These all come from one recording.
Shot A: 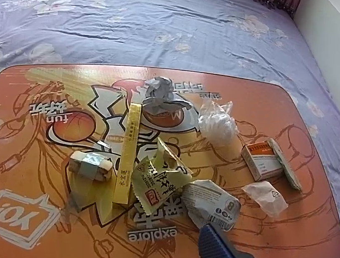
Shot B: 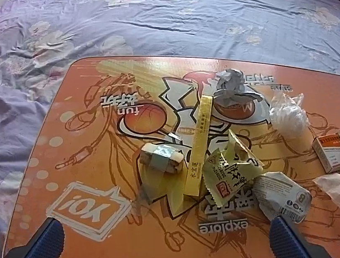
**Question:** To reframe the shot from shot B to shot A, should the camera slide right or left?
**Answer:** right

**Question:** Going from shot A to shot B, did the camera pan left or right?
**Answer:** left

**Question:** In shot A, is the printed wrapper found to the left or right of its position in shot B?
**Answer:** left

